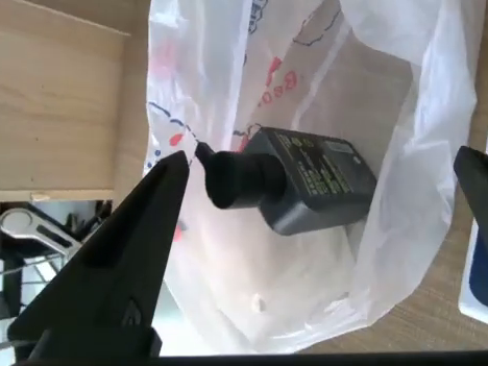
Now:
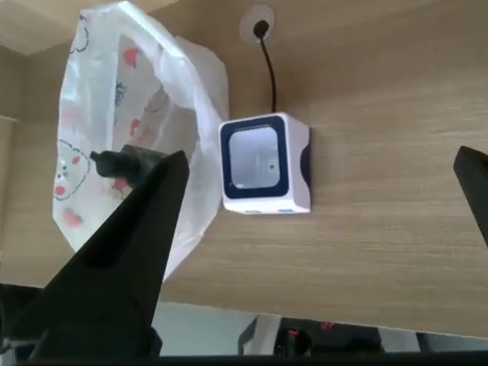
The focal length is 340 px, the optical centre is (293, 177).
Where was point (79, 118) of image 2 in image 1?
[183, 62]
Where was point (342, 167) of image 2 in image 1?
out of view
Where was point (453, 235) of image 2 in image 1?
out of view
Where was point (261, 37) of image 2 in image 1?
out of view
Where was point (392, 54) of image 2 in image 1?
out of view
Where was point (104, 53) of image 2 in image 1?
out of view
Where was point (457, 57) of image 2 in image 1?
out of view
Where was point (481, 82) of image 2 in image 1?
out of view
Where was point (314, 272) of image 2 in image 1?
out of view
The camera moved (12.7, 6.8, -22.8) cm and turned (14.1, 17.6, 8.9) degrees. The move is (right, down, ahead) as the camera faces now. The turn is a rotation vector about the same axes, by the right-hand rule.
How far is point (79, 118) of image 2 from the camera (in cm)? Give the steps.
In image 1: (183, 62)
Lens distortion: small
With the camera's turn undone = (183, 62) rotated by (-14.1, -17.6, -8.9) degrees = (47, 167)
Shift in y = 167 - 118 = 49 px
Pixels from centre = 167 - 177 = -10 px
Depth = (focal length * move down - pixels from centre * move ahead) / shift = (340 * 6.8 - (-10) * (-22.8)) / 49 = (2312 - 228) / 49 = 2084 / 49 = 42.5 cm
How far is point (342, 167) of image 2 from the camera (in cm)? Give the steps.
In image 1: out of view, so can't triangulate
Depth by eye ≈ 38.7 cm
